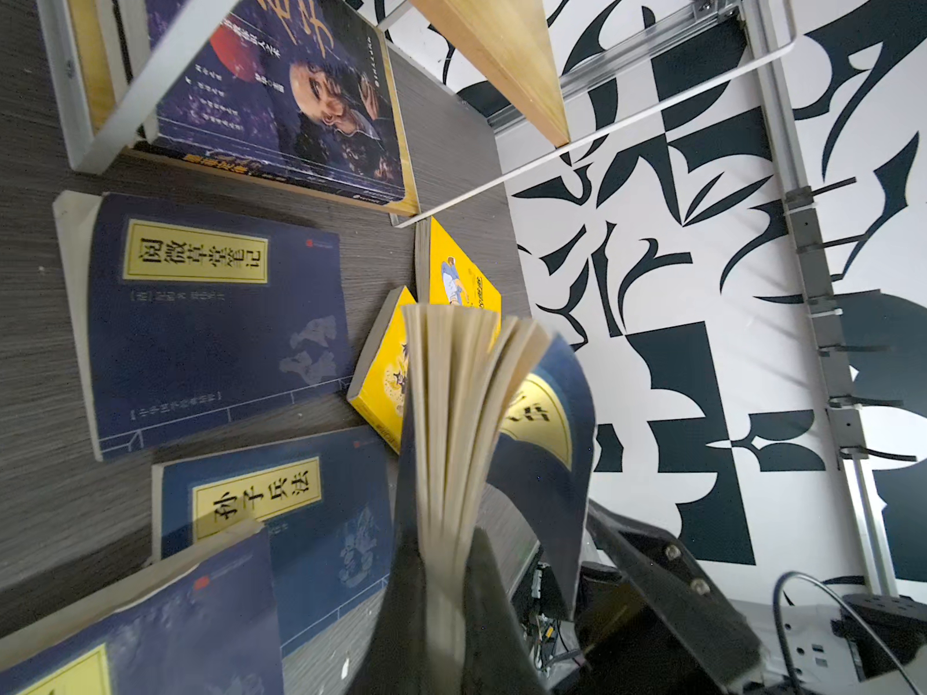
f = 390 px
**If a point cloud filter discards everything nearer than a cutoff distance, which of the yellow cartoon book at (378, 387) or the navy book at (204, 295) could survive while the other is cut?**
The yellow cartoon book

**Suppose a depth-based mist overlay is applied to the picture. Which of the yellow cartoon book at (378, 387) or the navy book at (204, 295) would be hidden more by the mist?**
The yellow cartoon book

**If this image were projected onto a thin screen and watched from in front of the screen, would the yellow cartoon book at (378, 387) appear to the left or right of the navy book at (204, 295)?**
Right

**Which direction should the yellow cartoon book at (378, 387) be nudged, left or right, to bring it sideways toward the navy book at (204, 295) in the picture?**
Left

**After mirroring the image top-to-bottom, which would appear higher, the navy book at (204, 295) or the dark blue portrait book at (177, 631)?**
The dark blue portrait book

